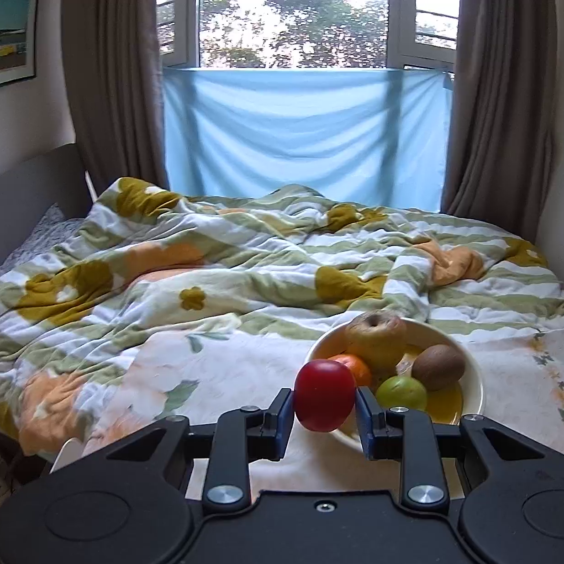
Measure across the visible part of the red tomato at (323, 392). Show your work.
Actual size ≈ 3.1 cm
Endpoints: (320, 431), (327, 359)
Apparent size = √((327 − 320)² + (431 − 359)²) = 72 px
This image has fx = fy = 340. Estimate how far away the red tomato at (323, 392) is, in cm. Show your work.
Distance from the camera = focal length × actual size ÷ apparent size = 340 × 3.1 ÷ 72 = 14.6 cm
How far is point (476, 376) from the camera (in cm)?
35.0
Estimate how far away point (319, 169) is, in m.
1.445
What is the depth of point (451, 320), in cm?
78.1
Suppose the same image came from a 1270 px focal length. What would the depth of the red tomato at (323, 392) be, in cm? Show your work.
Distance from the camera = focal length × actual size ÷ apparent size = 1270 × 3.1 ÷ 72 = 54.7 cm
